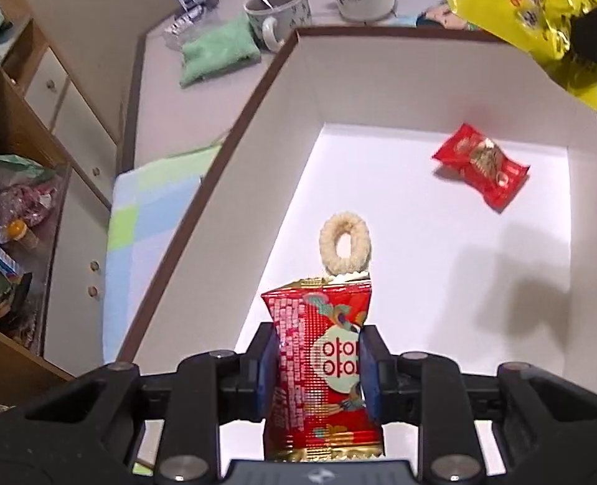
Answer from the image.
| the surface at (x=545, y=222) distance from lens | 34 cm. |
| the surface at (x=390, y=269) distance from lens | 35 cm. |
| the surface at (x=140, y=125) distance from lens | 58 cm. |
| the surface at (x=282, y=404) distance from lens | 14 cm. |
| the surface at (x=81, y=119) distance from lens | 126 cm. |
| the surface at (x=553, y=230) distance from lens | 33 cm. |
